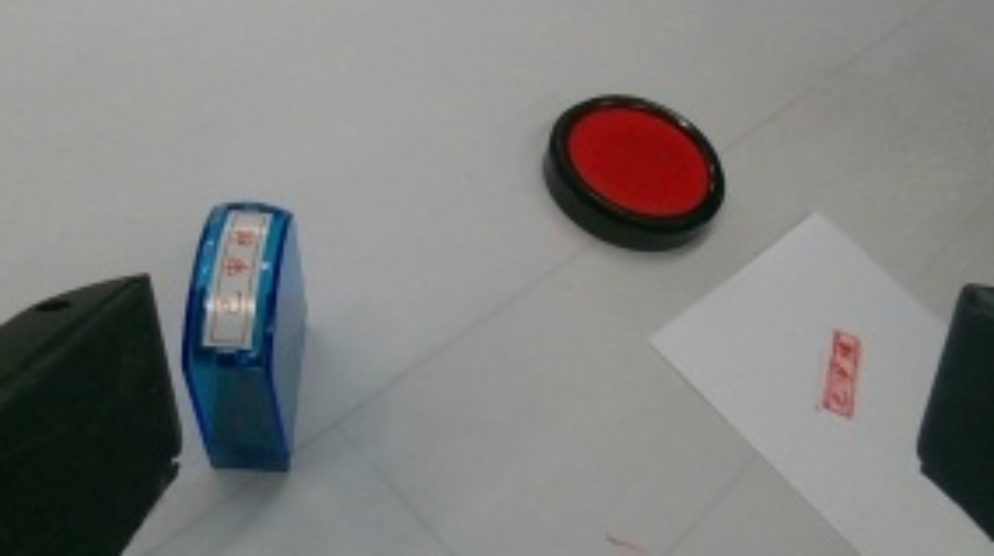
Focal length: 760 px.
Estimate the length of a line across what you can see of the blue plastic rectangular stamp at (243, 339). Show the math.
Real size ~ 6.9 cm
Edges: (232, 468), (256, 203)
Apparent size = sqrt((256 - 232)**2 + (468 - 203)**2) = 266 px
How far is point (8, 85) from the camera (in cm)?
25.4
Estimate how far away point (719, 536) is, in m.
0.226
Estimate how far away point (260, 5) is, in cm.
30.1
